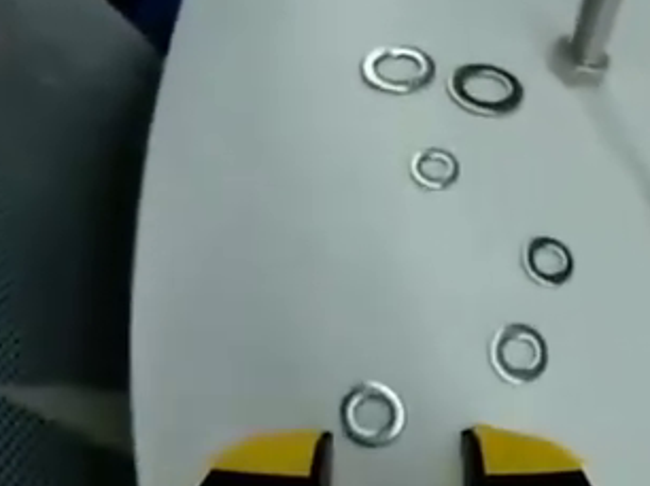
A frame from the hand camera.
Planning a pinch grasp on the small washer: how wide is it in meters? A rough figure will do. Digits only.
0.02
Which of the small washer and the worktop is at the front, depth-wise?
small washer
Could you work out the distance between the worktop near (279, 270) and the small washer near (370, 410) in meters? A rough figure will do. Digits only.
0.06
